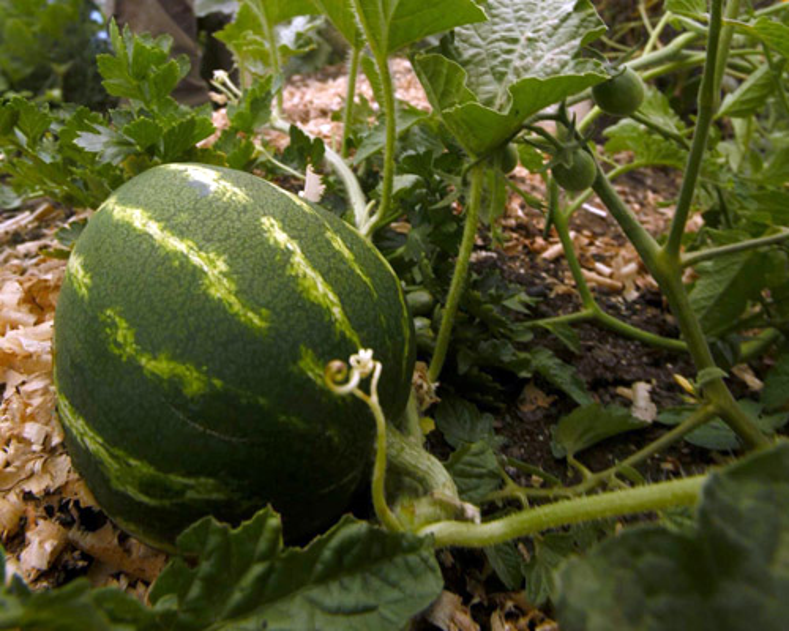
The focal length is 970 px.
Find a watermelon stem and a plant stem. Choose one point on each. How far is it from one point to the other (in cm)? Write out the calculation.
Watermelon stem: at (458, 272), depth ≈ 66.2 cm
Plant stem: at (567, 515), depth ≈ 50.6 cm
Offset across the image ≈ 14.2 cm
Depth offset = 66.2 − 50.6 = 15.6 cm
Distance = √(offset across the image² + depth offset²) = √(14.2² + 15.6²) = 21.1 cm
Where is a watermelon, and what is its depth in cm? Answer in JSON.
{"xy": [223, 354], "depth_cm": 53.2}
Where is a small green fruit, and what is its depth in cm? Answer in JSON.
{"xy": [620, 93], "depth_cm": 61.1}
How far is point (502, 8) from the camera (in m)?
0.668
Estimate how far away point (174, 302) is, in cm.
53.8
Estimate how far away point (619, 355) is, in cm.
85.0
